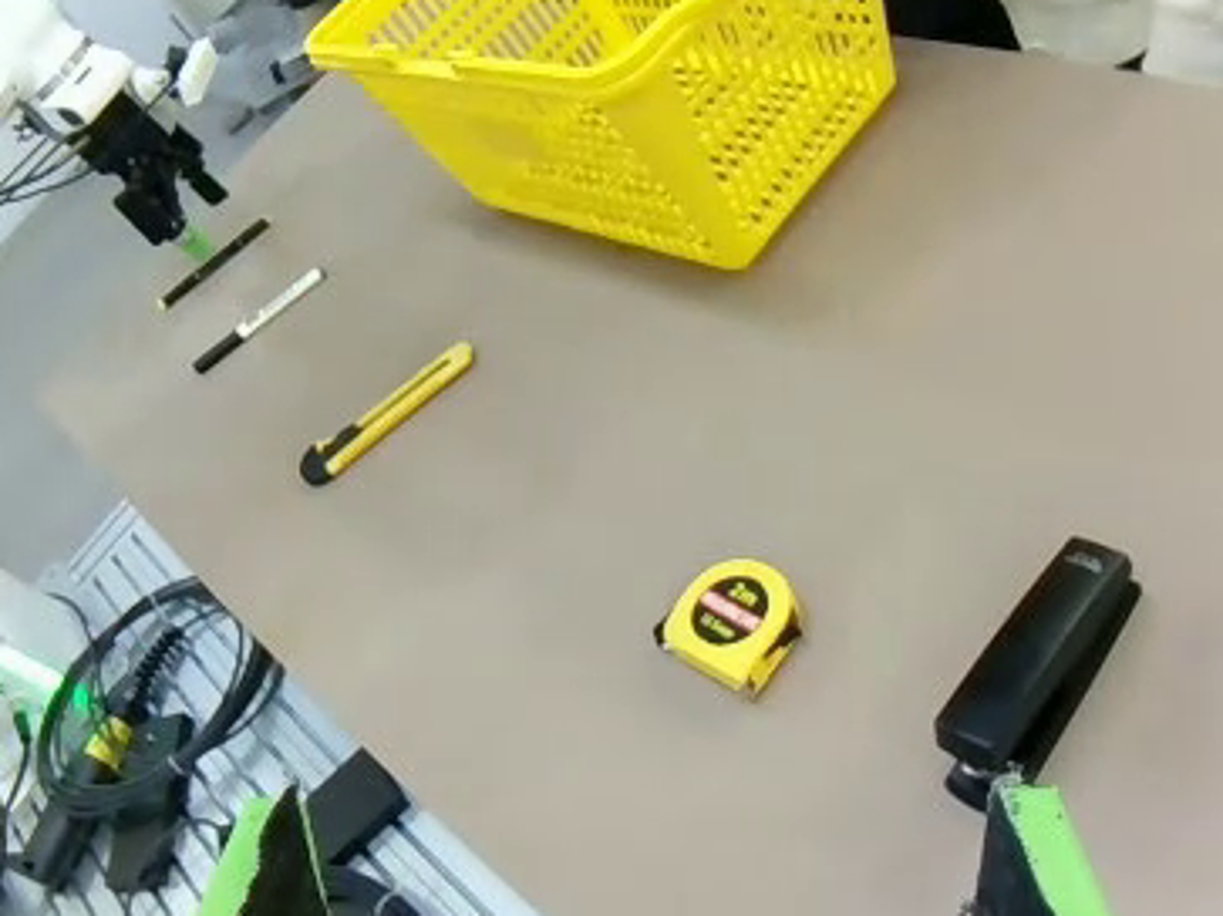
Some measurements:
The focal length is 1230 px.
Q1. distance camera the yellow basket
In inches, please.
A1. 36.0

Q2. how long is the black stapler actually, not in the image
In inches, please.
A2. 4.7

